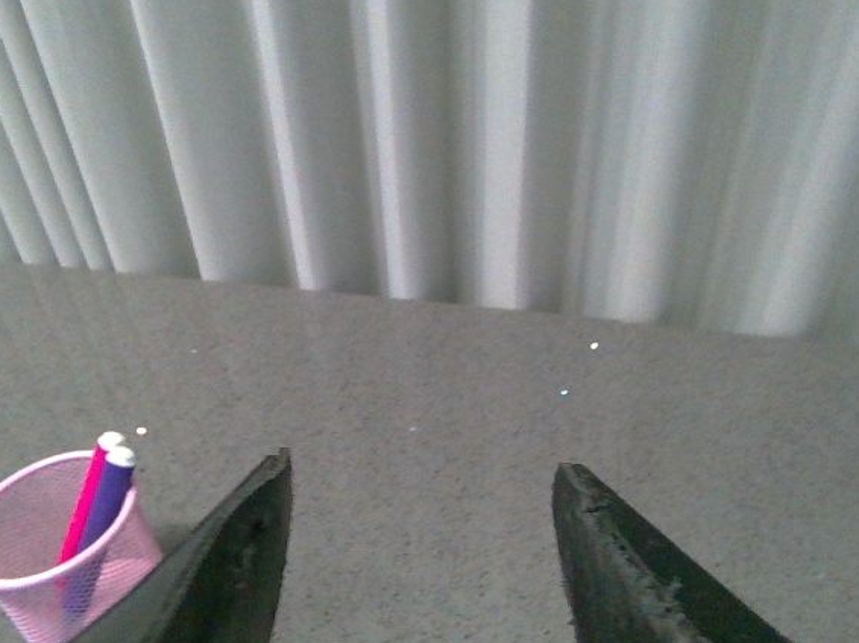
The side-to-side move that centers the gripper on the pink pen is 15 cm left.
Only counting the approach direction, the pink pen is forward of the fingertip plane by 18 cm.
